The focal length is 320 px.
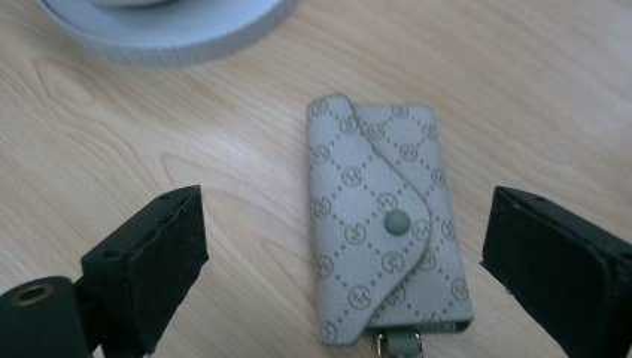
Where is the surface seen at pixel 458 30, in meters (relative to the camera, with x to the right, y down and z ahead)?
(0.089, -0.093, 0.200)

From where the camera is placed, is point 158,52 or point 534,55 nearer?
point 158,52

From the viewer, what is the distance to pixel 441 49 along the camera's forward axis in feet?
0.637

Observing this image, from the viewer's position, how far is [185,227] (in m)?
0.082

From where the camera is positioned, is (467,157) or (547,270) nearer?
(547,270)

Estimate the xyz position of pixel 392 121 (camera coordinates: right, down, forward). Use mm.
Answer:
(38, -28, 157)

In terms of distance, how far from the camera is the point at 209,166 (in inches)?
6.41

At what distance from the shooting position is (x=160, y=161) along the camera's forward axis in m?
0.163

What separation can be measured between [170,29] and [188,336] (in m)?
0.155

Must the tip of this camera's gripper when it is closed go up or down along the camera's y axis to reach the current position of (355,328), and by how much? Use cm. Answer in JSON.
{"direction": "down", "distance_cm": 4.6}

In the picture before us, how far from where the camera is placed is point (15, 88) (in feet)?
0.569

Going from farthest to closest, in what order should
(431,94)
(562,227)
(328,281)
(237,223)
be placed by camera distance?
1. (431,94)
2. (237,223)
3. (328,281)
4. (562,227)

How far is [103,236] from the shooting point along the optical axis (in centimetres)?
14.9

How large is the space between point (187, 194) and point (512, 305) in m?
0.148

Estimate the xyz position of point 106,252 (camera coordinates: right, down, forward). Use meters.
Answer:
(-0.039, 0.014, 0.061)

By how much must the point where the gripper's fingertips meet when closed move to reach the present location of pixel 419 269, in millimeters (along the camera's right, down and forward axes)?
(33, 27, 16)

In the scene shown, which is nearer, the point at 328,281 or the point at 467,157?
the point at 328,281

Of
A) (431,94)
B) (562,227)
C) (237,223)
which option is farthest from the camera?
(431,94)

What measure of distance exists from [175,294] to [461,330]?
118 millimetres

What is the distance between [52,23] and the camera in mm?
189

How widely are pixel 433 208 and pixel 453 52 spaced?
110 mm

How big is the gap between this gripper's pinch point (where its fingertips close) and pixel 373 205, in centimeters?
2.5

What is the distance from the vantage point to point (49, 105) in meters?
0.171

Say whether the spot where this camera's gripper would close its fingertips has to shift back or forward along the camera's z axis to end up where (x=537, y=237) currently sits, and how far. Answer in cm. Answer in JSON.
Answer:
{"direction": "back", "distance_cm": 3.8}

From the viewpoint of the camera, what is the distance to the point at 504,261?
85 millimetres

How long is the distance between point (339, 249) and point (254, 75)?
0.365ft

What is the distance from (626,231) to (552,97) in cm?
8.0
